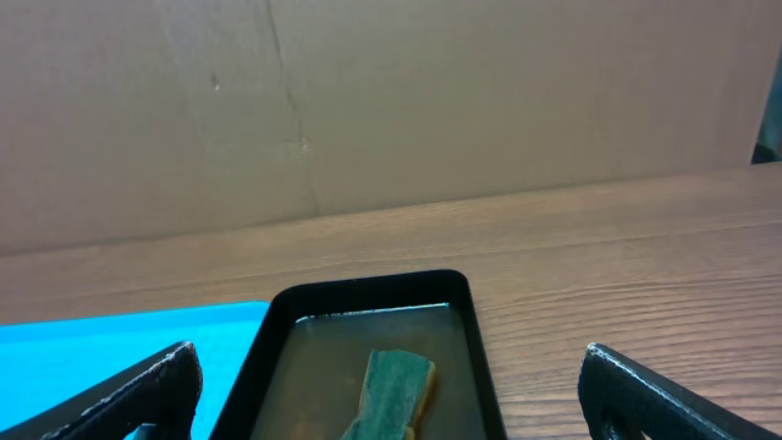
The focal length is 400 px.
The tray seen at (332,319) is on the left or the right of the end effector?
Left
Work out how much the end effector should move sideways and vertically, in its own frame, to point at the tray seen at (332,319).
Left by 2.2 inches and down by 7.3 inches
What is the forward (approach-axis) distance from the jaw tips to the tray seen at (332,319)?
9.8 inches
